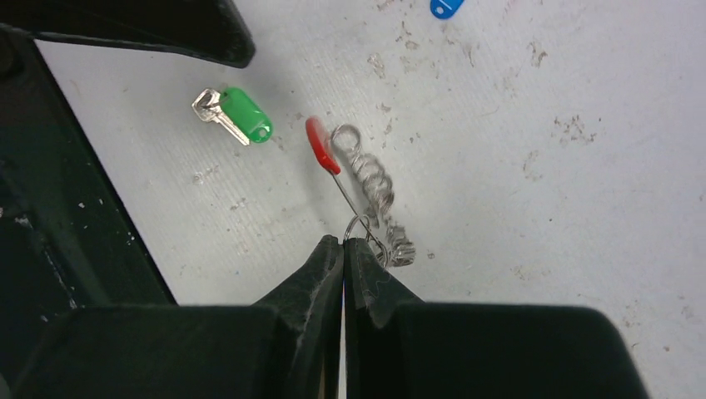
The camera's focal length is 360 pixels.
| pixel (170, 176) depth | 27.8 centimeters. |
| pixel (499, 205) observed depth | 29.4 centimeters. |
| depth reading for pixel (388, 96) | 28.8 centimeters. |
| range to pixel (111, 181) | 27.5 centimeters. |
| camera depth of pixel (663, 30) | 30.1 centimeters. |
